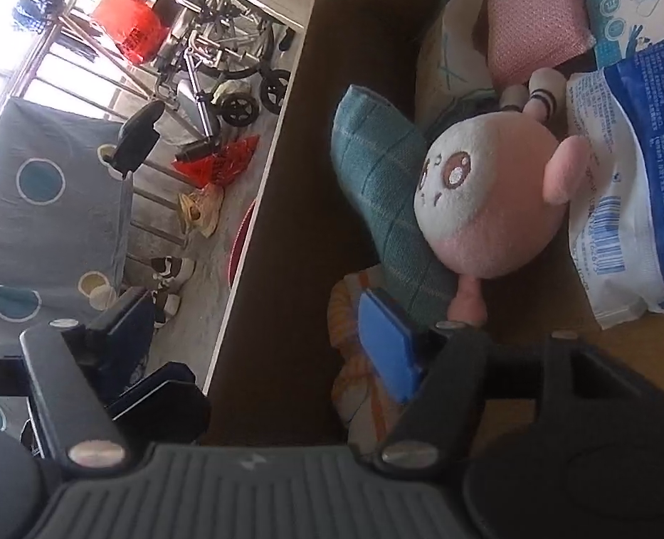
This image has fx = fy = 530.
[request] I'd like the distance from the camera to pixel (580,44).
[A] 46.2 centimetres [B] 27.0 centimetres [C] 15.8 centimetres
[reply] B
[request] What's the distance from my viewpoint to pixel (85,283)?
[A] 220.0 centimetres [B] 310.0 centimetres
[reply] A
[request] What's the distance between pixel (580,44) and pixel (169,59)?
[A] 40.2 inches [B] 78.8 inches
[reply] B
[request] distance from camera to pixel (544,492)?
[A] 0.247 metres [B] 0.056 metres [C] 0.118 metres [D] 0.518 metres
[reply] B
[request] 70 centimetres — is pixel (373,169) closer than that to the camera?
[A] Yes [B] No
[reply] A
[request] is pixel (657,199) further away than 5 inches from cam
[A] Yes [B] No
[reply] A
